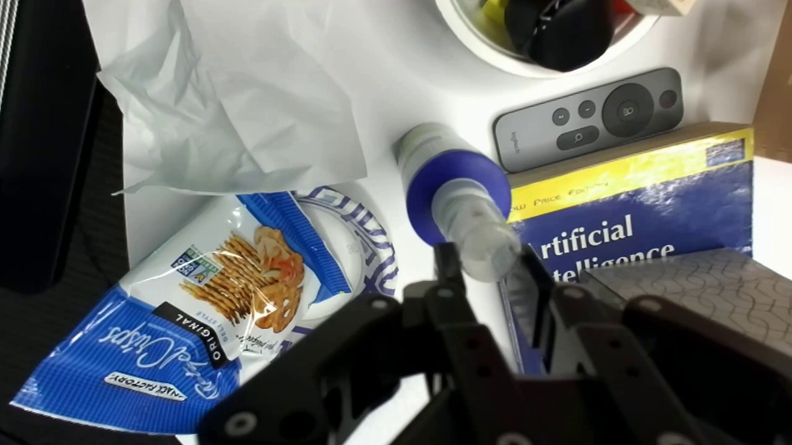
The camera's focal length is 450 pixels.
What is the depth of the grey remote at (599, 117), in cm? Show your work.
True size ≈ 14.1 cm
Edges: (496, 148), (681, 94)
Size in pixels = √((681 − 496)² + (148 − 94)²) = 193 px
Depth = focal length × true size ÷ size in pixels = 450 × 14.1 ÷ 193 = 32.9 cm
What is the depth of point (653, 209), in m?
0.320
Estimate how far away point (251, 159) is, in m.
0.274
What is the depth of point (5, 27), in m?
0.299
